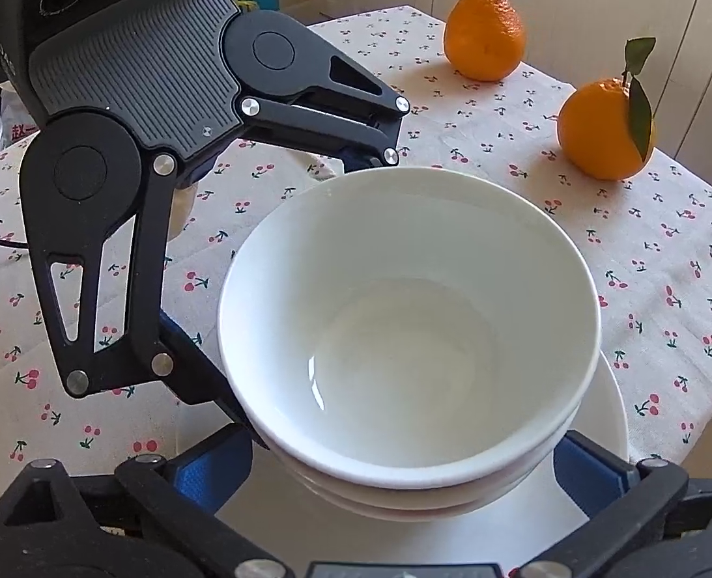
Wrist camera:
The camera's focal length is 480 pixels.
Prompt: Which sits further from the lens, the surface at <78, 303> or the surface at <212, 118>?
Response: the surface at <78, 303>

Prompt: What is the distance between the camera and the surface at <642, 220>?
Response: 32.4 cm

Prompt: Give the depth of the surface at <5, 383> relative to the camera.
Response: 23.6 cm

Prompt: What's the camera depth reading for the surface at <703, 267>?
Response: 29.3 cm

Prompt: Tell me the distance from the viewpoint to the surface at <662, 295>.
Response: 27.6 cm

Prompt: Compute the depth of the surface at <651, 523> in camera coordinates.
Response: 6.1 cm

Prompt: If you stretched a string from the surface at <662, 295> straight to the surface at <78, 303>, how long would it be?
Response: 38.2 cm

